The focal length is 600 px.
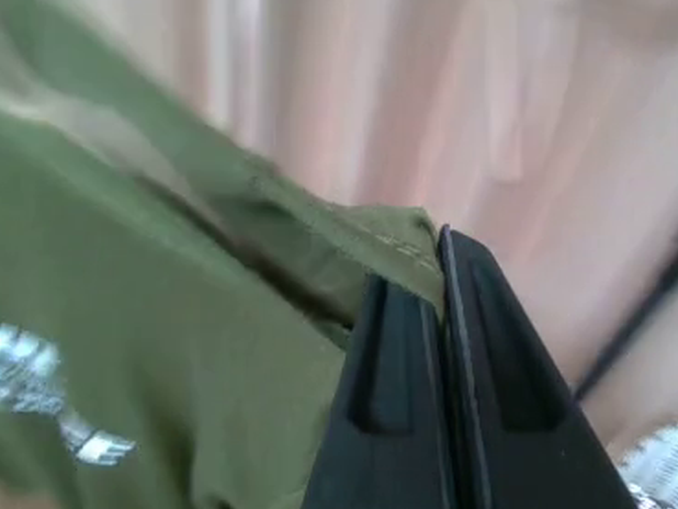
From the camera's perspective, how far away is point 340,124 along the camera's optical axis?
2.905 ft

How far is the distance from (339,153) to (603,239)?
1.371ft

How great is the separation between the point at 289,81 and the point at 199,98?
176mm

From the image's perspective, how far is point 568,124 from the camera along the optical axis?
74.4 cm

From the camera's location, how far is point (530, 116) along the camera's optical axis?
2.498ft

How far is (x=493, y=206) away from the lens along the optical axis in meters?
0.88

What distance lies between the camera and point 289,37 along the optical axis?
0.80 m

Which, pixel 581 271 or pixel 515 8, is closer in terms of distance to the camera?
pixel 515 8

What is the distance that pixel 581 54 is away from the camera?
0.68 meters

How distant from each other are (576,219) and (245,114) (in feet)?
1.72

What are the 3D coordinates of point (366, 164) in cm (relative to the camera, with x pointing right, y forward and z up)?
(4.4, 91.6, 13.7)

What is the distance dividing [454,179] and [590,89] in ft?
0.78

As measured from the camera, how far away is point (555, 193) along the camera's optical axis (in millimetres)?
825

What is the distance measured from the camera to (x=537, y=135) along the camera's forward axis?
0.77 metres

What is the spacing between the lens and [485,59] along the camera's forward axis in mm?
734

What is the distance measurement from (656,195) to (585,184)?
0.308ft

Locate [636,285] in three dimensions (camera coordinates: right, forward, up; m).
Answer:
(0.462, 0.885, -0.049)

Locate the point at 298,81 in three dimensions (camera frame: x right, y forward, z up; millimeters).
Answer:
(-55, 853, 243)

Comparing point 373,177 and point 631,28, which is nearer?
point 631,28

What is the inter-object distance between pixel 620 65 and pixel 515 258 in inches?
13.91

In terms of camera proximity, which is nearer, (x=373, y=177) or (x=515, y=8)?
(x=515, y=8)
